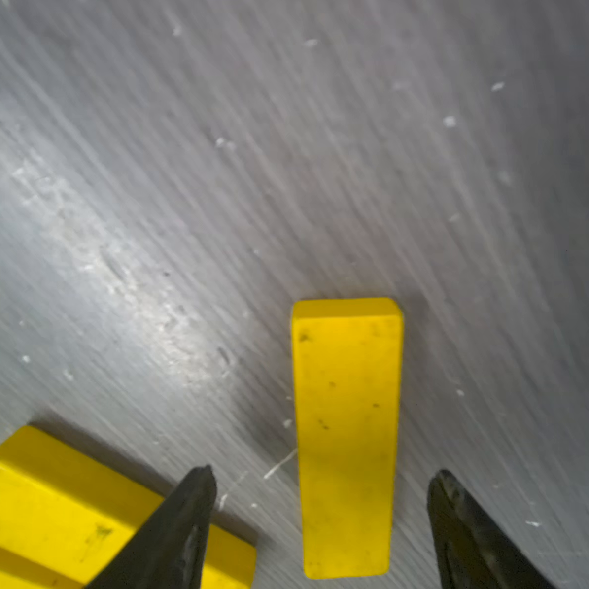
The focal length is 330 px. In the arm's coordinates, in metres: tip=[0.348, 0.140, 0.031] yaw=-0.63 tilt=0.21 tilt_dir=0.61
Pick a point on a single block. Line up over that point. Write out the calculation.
Single block: pixel (345, 432)
Going straight down, the gripper lands at: (337, 476)
Error right in the image ≈ 0.002 m
Error up in the image ≈ 0.015 m
Image right, in the arm's axes = (cos(yaw), sin(yaw)) = (cos(-0.63), sin(-0.63)) = (0.808, -0.589)
Image up, in the arm's axes = (-sin(yaw), cos(yaw)) = (0.589, 0.808)
Move = error right × image right + error up × image up = 0.002 × (0.808, -0.589) + 0.015 × (0.589, 0.808) = (0.010, 0.011) m
Goal = tip + move = (0.348, 0.140) + (0.010, 0.011) = (0.358, 0.151) m
Length of the move = √(0.010² + 0.011²) = 0.015 m
Lined up to begin with (within 0.02 m)? 0.015 < 0.02, so yes
